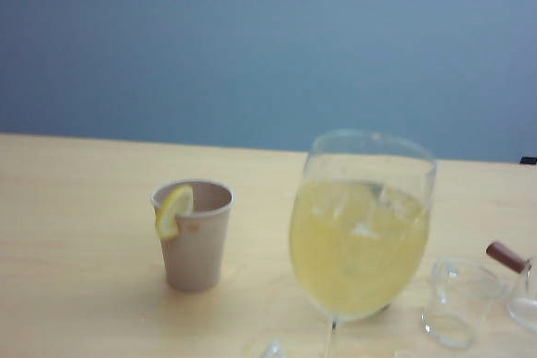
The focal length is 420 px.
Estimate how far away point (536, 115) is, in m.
2.070
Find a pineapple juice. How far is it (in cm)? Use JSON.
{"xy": [351, 251], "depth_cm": 21.3}
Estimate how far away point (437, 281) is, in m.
0.473
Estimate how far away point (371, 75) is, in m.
1.836
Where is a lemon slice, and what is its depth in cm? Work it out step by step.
Pixel: (172, 210)
Endpoints: (159, 236), (190, 187)
Size in the image = √((190 - 159)² + (236 - 187)²) = 58 px
Physical size ≈ 4.8 cm
Depth = focal length · physical size / size in the image = 420 · 4.8 / 58 = 34.8 cm
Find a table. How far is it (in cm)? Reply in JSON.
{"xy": [58, 233], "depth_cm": 48.1}
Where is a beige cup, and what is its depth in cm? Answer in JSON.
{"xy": [196, 236], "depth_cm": 37.3}
